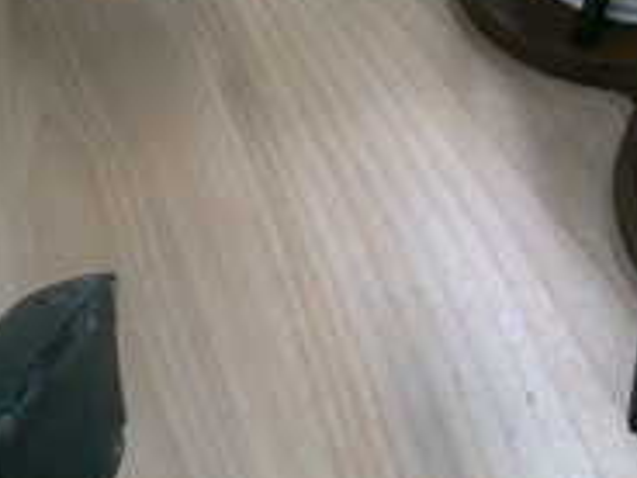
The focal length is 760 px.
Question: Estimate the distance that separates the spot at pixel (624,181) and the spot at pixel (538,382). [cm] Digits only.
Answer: 5.7

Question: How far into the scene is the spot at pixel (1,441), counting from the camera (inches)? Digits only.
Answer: 2.5

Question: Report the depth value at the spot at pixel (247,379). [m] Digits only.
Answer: 0.187

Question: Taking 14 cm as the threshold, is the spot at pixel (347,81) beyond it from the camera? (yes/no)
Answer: yes

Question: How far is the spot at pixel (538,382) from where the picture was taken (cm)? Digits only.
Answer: 17.7

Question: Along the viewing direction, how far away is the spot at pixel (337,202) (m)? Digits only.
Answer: 0.210

